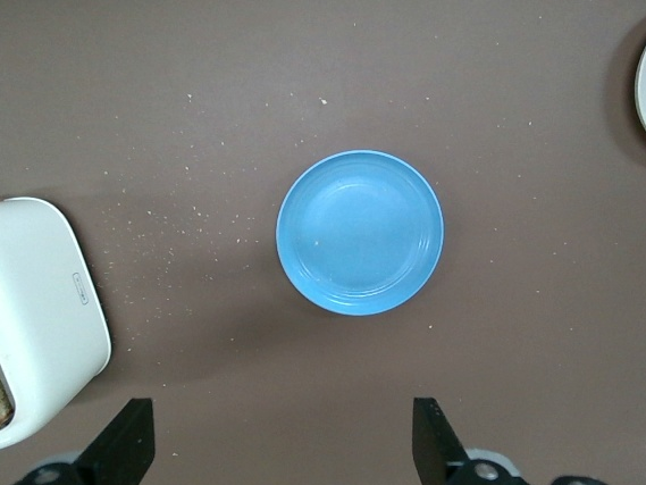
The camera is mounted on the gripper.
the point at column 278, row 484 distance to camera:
60.0 cm
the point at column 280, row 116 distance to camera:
51.1 cm
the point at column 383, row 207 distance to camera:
53.1 cm
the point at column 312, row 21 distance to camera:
49.4 cm
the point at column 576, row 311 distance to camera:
58.2 cm
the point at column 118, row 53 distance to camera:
48.6 cm
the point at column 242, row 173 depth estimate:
52.0 cm
